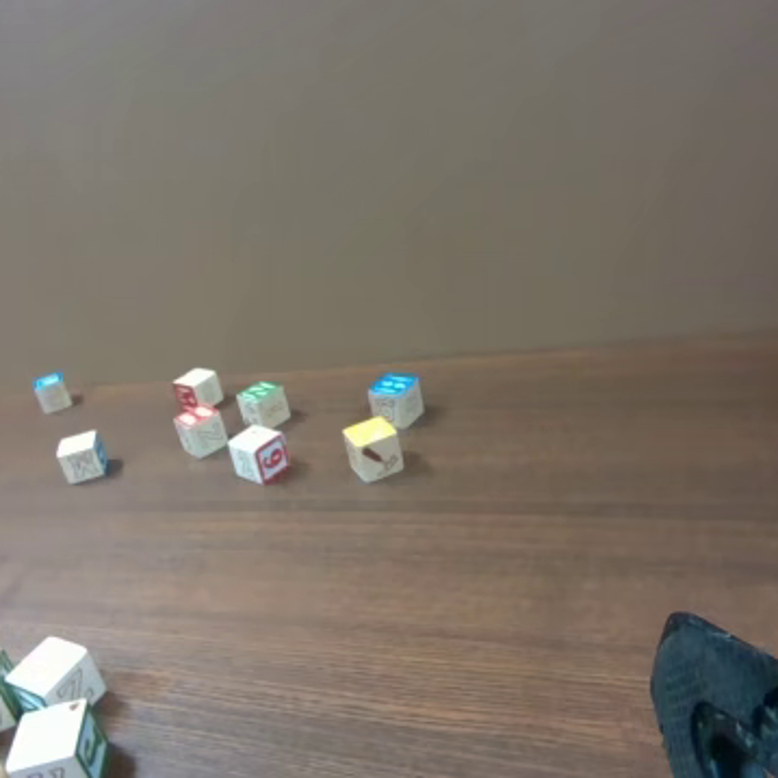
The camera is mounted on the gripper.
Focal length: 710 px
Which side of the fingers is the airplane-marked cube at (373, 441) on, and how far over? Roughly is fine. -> right 4 cm
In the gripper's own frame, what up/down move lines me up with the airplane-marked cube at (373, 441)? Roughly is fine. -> down 15 cm
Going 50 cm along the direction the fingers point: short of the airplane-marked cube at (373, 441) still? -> nope
